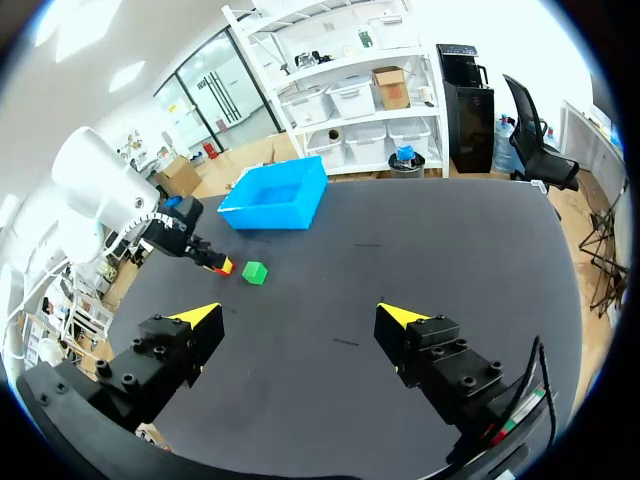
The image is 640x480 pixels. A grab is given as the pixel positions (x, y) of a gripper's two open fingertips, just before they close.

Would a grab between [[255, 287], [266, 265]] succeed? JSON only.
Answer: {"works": true}

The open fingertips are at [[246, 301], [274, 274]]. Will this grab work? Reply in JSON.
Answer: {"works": false, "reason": "slips"}

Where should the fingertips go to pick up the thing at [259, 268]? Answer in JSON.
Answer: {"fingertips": [[245, 290], [272, 263]]}

